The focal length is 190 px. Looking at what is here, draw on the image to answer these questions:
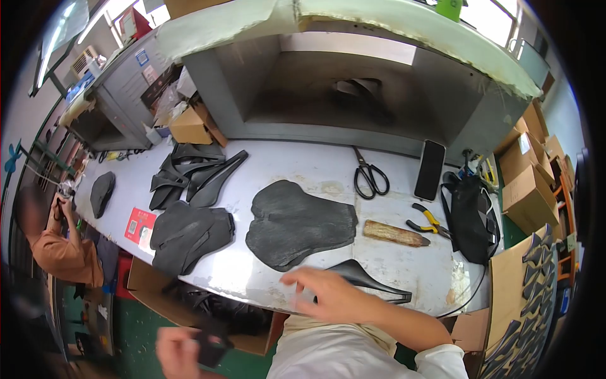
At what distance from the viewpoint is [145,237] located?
1.669ft

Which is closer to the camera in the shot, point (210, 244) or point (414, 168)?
point (210, 244)

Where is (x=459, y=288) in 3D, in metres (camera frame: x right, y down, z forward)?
(0.453, 0.248, 0.338)

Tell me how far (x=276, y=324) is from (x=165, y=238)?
0.461 meters

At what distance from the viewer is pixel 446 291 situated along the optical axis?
345 millimetres

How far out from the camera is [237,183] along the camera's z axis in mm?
546

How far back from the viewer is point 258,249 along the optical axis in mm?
453

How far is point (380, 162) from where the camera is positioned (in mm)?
514

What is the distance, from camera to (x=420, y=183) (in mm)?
438

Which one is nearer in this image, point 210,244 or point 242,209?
point 210,244

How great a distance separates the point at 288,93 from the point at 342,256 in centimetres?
48.4

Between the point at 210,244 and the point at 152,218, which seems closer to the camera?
the point at 210,244

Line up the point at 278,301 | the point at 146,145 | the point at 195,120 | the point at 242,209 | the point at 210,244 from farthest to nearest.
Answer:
1. the point at 146,145
2. the point at 195,120
3. the point at 242,209
4. the point at 210,244
5. the point at 278,301

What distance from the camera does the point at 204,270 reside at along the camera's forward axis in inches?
17.58

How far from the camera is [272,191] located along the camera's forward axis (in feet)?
1.694

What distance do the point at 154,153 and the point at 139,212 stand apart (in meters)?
0.273

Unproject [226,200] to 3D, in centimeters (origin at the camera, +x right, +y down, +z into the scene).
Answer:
(-18.8, 0.9, 52.5)

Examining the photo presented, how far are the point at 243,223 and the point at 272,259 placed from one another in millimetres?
120

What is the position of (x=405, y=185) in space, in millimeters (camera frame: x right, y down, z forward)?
(317, -34, 482)

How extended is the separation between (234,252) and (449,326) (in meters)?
1.068

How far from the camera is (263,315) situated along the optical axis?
34.54 inches

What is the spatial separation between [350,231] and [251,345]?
0.594m

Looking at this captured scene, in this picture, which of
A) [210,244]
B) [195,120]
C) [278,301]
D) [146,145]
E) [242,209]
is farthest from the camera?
[146,145]
